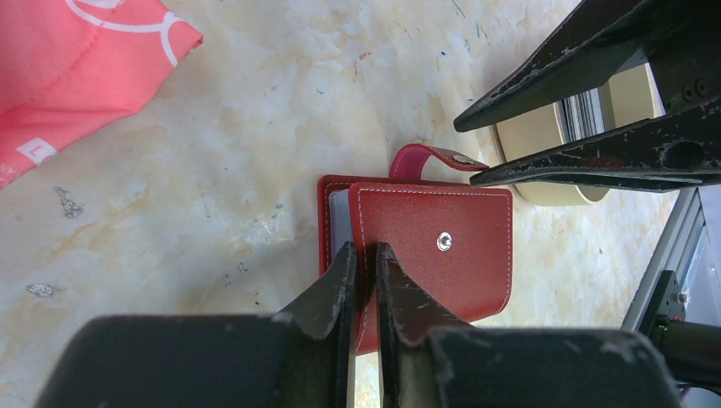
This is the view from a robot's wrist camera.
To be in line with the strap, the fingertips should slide 2.4 cm right.
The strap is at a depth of 18.7 cm.
